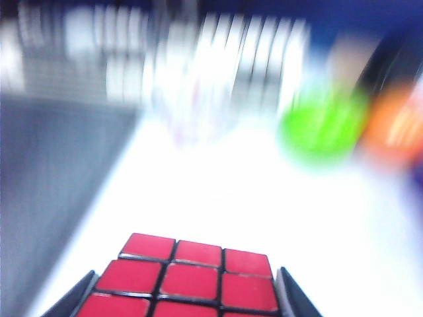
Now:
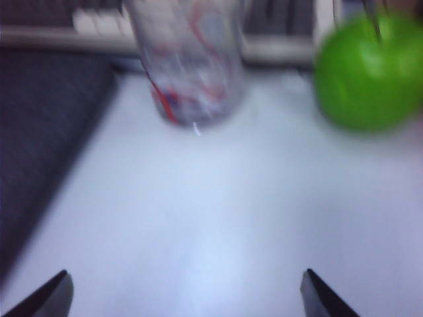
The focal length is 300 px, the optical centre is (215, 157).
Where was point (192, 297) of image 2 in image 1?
hidden
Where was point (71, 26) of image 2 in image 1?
[105, 79]
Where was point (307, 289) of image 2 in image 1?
on the gripper
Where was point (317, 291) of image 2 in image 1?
on the gripper
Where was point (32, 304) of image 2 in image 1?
on the gripper
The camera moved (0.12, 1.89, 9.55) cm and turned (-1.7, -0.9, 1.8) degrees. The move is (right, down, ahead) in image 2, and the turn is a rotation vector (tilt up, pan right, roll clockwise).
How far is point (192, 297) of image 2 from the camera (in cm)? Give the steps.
In image 1: hidden, so can't triangulate
Depth by eye ≈ 16.0 cm
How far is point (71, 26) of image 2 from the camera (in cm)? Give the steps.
In image 1: (105, 79)
Lens distortion: small
Corrected for the turn = (105, 79) rotated by (1.7, 0.9, -1.8) degrees = (107, 73)
Disparity in y = 73 - 26 = 47 px
Pixels from centre = 73 - 157 = -84 px
Depth = (focal length · move down - pixels from centre · move ahead) / disparity = (300 · 1.89 - (-84) · 9.55) / 47 = (567 - (-802.2)) / 47 = 1369.2 / 47 = 29.1 cm
